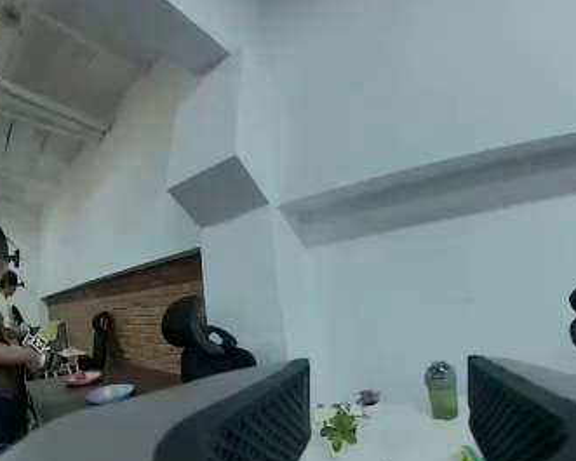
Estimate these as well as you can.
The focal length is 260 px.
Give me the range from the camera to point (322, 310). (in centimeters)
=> ~99.9 cm
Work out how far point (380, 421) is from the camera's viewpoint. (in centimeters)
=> ~61.9 cm
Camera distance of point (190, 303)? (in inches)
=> ~32.3 in
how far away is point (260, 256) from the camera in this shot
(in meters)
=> ~0.966 m
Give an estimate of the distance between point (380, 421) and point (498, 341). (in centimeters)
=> ~45.0 cm
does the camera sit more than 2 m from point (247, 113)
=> no
